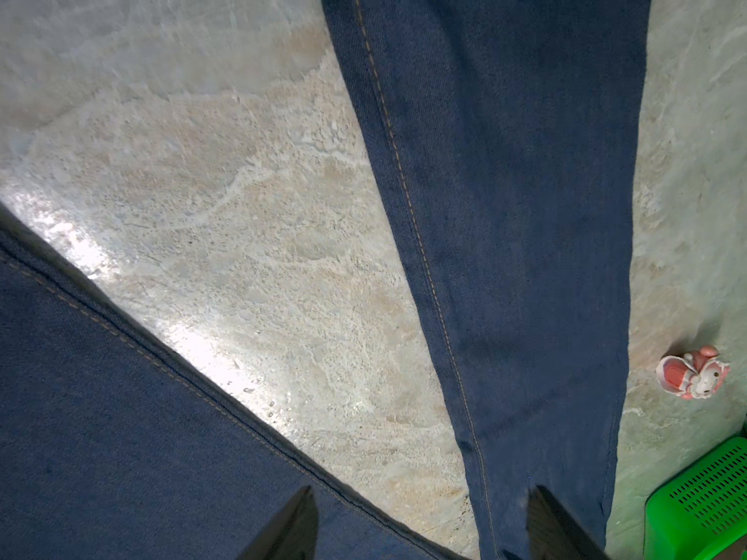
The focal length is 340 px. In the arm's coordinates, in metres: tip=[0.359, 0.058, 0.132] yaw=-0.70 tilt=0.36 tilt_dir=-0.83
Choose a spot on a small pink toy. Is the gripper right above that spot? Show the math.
Small pink toy: at (691, 374)
Spot straight below the gripper: (342, 297)
Gap right in the image: about 0.326 m
Gap up in the image: about -0.125 m
Image right, in the arm's axes = (cos(yaw), sin(yaw)) = (cos(-0.70), sin(-0.70)) = (0.765, -0.644)
Image up, in the arm's axes = (-sin(yaw), cos(yaw)) = (0.644, 0.765)
Move = gap right * image right + gap up * image up = 0.326 * (0.765, -0.644) + (-0.125) * (0.644, 0.765) = (0.169, -0.306) m
New position = tip + move = (0.359, 0.058) + (0.169, -0.306) = (0.528, -0.248) m
Length of the move = sqrt(0.169^2 + (-0.306)^2) = 0.350 m
Lined up (within 0.02 m)? 0.350 >= 0.02, so no
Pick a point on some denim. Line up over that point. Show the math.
Denim: at (509, 206)
Spot straight below the gripper: (342, 297)
Gap right in the image: about 0.104 m
Gap up in the image: about 0.041 m
Image right, in the arm's axes = (cos(yaw), sin(yaw)) = (cos(-0.70), sin(-0.70)) = (0.765, -0.644)
Image up, in the arm's axes = (-sin(yaw), cos(yaw)) = (0.644, 0.765)
Move = gap right * image right + gap up * image up = 0.104 * (0.765, -0.644) + 0.041 * (0.644, 0.765) = (0.106, -0.036) m
New position = tip + move = (0.359, 0.058) + (0.106, -0.036) = (0.465, 0.022) m
Length of the move = sqrt(0.106^2 + (-0.036)^2) = 0.112 m
Lined up before the move (within 0.02 m)? 0.112 >= 0.02, so no
